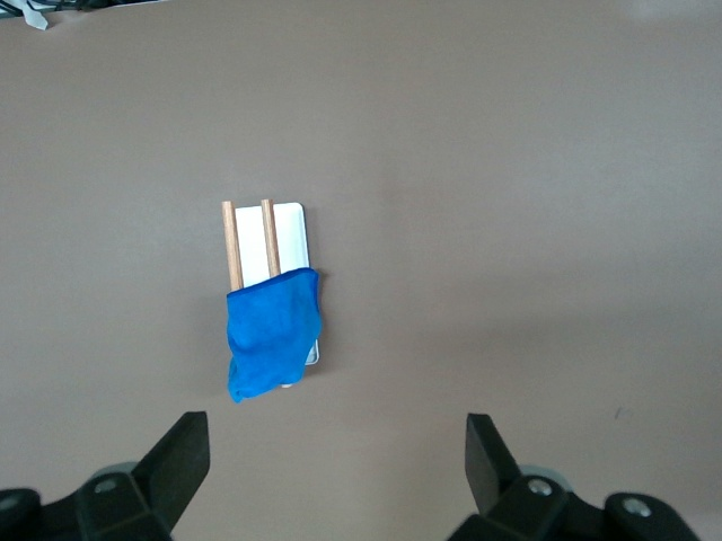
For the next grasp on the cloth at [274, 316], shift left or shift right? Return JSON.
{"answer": "left"}
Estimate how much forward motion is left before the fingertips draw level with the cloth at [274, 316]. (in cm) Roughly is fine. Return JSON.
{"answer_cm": 39}
